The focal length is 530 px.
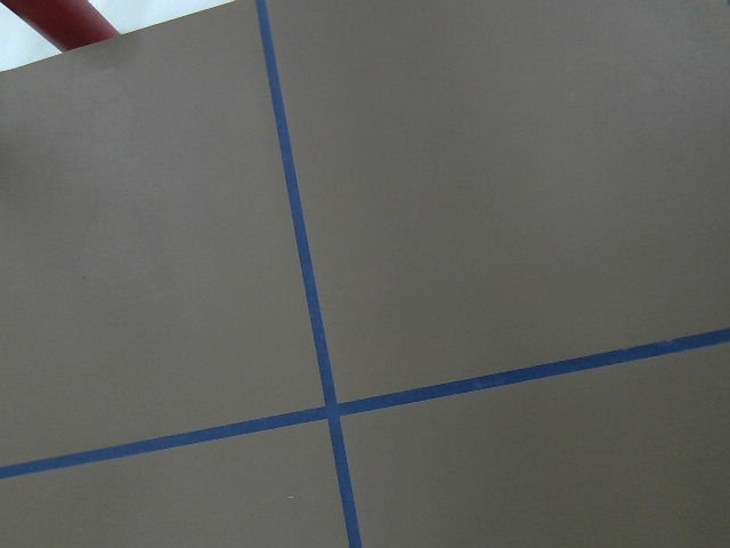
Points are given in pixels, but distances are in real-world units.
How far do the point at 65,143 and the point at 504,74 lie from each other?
42.2 centimetres

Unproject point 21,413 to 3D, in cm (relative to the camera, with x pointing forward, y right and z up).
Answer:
(47.5, -31.0, -12.3)

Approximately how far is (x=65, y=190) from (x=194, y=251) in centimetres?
15.1

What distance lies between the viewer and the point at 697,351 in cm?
39.9

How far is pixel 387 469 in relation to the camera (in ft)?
1.369

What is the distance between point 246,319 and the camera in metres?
0.459

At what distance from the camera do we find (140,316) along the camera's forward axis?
1.556ft

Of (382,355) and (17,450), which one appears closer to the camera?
(382,355)

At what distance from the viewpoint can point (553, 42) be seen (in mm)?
462

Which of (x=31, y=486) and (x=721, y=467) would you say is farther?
(x=31, y=486)

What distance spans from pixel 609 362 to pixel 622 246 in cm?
9.3

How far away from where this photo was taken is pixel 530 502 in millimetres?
397

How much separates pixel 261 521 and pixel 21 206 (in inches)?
14.79

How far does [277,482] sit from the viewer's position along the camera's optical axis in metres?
0.430

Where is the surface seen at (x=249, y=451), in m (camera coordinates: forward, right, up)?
(0.437, -0.096, -0.144)

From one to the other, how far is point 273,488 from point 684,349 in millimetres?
338

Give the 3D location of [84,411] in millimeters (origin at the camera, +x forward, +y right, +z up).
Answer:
(466, -247, -118)

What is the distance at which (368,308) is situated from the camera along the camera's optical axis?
1.457 ft

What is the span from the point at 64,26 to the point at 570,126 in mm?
511

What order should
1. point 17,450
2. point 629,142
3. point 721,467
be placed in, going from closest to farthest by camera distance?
point 721,467, point 629,142, point 17,450

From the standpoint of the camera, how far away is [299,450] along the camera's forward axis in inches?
16.98

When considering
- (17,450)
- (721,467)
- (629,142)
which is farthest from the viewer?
(17,450)

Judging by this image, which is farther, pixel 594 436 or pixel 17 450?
pixel 17 450
